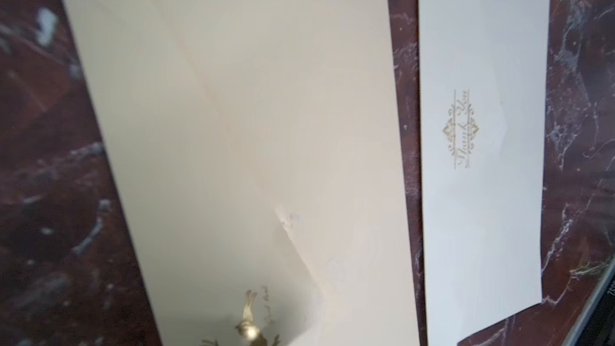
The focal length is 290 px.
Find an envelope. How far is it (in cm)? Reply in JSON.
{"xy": [238, 65], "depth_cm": 9.4}
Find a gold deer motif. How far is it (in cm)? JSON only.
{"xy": [247, 330], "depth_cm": 10.5}
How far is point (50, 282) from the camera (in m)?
0.08
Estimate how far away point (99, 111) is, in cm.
7.9
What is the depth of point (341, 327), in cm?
12.5
